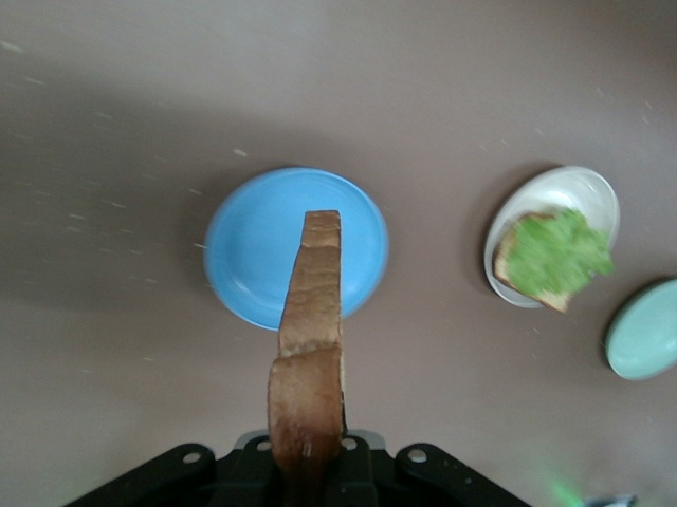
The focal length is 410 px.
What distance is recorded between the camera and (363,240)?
0.485 metres

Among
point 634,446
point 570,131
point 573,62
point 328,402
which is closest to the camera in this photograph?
point 328,402

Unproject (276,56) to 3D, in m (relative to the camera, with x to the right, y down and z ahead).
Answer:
(-0.062, -0.192, 0.387)

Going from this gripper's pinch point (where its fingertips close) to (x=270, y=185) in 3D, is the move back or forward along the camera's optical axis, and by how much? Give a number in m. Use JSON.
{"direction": "forward", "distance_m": 0.264}

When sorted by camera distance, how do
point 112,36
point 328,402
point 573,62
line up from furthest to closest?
point 573,62 → point 112,36 → point 328,402

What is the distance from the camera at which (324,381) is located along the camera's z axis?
0.320 ft

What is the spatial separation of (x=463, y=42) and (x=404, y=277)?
0.278m

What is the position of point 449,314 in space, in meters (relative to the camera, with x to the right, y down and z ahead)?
(0.152, 0.080, 0.583)

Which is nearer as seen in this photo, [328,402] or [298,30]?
[328,402]

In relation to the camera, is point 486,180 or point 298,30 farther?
point 486,180

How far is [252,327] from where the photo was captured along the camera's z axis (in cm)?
51.2

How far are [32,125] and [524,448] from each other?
891mm

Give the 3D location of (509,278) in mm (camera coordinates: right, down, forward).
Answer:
(219, 27, 535)

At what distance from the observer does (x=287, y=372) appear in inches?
3.88

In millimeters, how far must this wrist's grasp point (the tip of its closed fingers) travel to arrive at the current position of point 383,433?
547

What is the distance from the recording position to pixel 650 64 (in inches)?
19.33

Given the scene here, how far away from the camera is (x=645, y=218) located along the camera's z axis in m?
0.598

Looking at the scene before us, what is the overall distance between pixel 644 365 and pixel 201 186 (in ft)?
2.614

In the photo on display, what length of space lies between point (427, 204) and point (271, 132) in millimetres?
204

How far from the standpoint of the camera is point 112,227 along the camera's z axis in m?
0.417

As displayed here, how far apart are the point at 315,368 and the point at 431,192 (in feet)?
1.385

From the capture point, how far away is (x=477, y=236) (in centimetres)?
53.8

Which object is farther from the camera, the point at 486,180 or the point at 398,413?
the point at 398,413

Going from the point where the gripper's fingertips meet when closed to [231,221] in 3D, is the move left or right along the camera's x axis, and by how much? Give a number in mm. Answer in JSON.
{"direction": "left", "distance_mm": 107}

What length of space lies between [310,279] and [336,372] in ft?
0.130

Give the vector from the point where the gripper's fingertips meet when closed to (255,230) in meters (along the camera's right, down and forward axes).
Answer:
(-0.085, -0.092, 0.286)

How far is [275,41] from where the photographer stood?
1.252 ft
